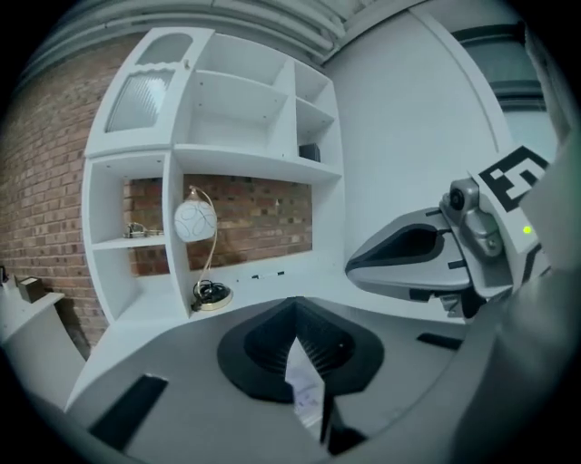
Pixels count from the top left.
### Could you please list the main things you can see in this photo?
I can see a white shelving unit, a lamp with a round shade, a brick wall, a black-and-white marker and grey and black gripper parts.

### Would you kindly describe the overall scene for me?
This is a wide, fisheye view of an indoor space with a mostly empty white shelving unit standing against a brick wall. A lamp with a round patterned shade sits on the unit's lower surface. Grey and black gripper parts fill much of the foreground.

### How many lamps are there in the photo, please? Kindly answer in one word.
One

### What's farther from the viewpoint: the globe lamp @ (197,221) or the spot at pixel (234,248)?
The spot at pixel (234,248), it's more distant.

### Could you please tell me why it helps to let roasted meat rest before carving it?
Resting lets the juices settle back through the meat, so less of them run out when it is carved.

